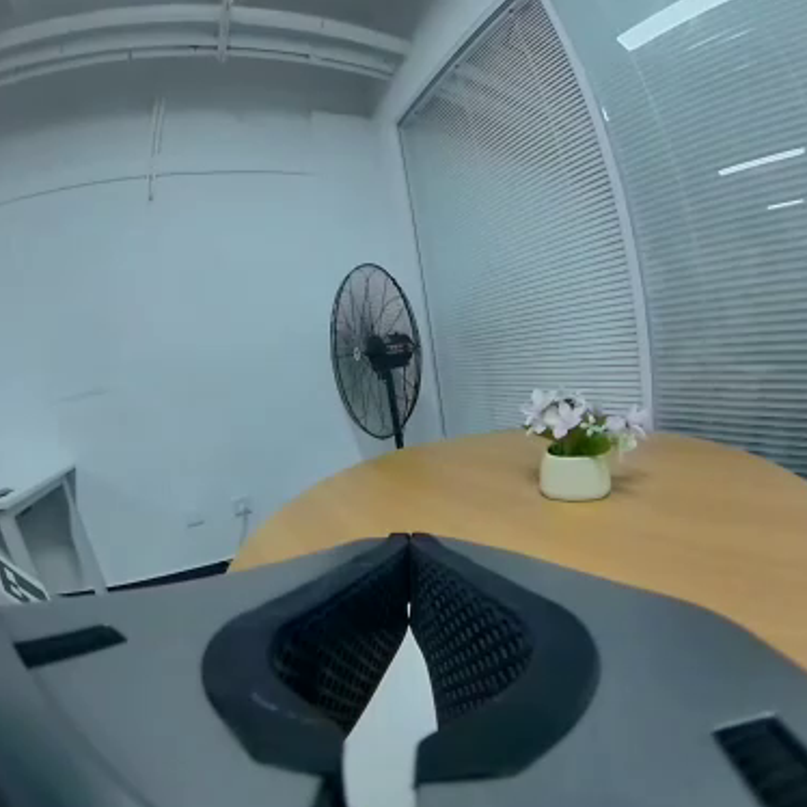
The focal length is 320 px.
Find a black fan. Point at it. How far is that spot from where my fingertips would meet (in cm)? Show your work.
Where the fingertips would meet: at (388, 527), depth ≈ 10.7 cm
Black fan: at (376, 357), depth ≈ 144.3 cm
Ahead = object depth - fingertip depth = 144.3 - 10.7 = 133.6 cm
Right of the fingertips ≈ -13.8 cm
Down from the fingertips ≈ -12.7 cm
Distance = sqrt(ahead^2 + right^2 + down^2) = sqrt(133.6^2 + (-13.8)^2 + (-12.7)^2) = 134.9 cm
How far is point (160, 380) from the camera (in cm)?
134.2
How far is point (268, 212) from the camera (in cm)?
156.3
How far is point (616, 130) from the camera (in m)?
0.726
